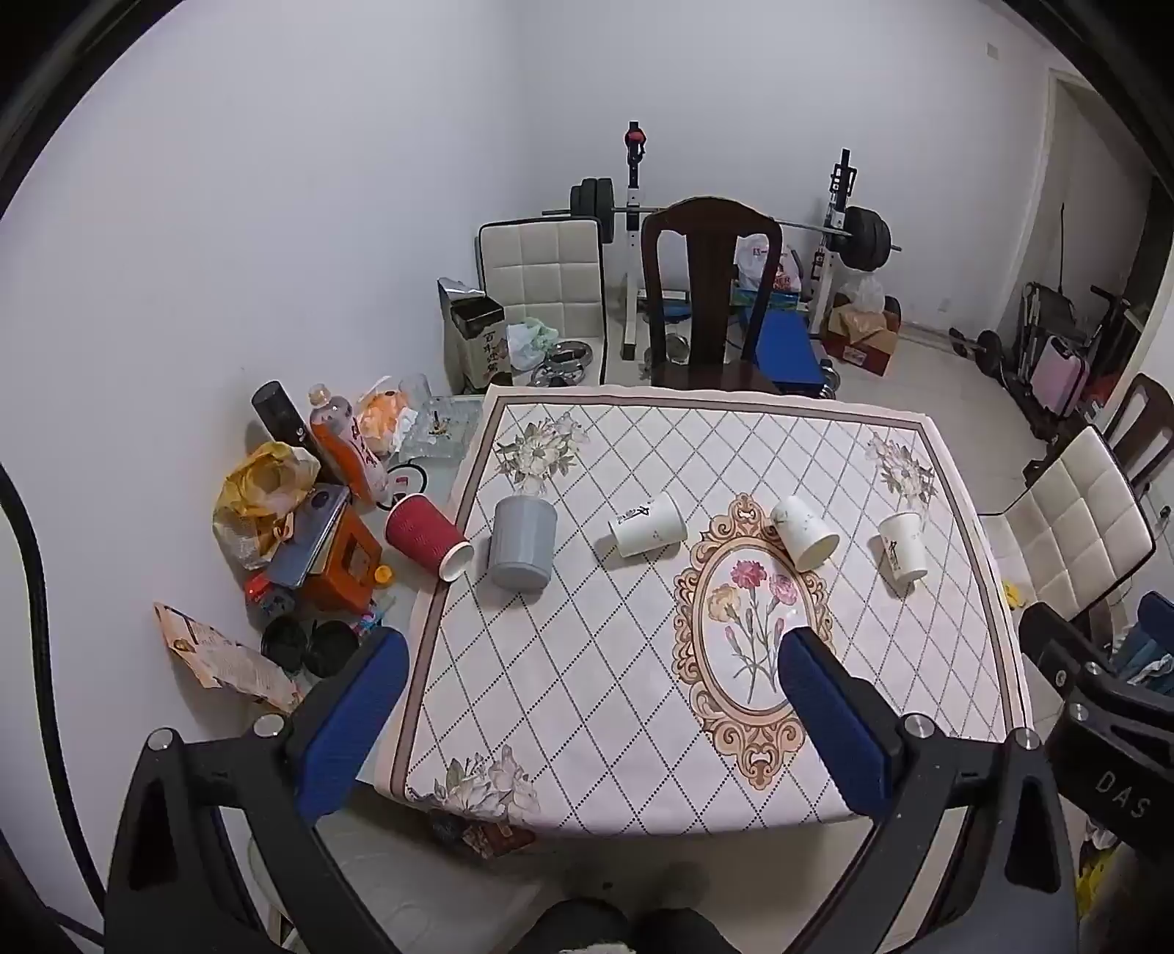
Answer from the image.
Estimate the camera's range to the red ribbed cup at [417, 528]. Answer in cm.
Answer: 56.2 cm
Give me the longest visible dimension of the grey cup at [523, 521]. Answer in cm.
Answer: 12.0 cm
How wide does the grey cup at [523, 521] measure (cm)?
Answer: 7.7 cm
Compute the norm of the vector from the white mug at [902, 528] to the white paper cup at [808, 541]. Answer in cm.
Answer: 16.4 cm
